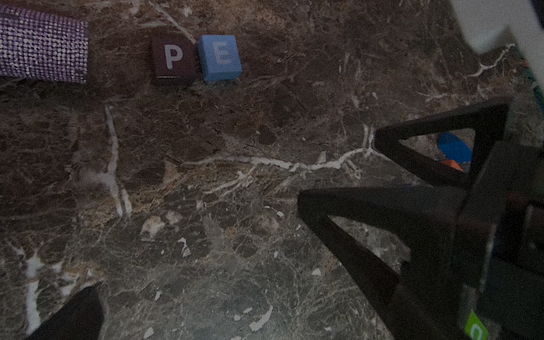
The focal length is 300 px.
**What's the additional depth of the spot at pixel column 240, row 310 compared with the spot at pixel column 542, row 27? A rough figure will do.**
By about 13 cm.

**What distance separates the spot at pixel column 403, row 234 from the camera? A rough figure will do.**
It's roughly 11 cm from the lens.

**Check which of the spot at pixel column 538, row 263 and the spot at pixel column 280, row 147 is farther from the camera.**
The spot at pixel column 280, row 147 is the more distant one.

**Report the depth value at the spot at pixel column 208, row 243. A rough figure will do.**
It's about 21 cm away.

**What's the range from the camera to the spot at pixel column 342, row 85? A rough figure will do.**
30 cm or so.

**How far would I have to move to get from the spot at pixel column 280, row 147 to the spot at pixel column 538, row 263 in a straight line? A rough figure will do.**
Somewhere around 17 cm.

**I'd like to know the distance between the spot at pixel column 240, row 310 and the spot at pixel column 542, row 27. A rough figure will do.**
Best guess: 21 cm.

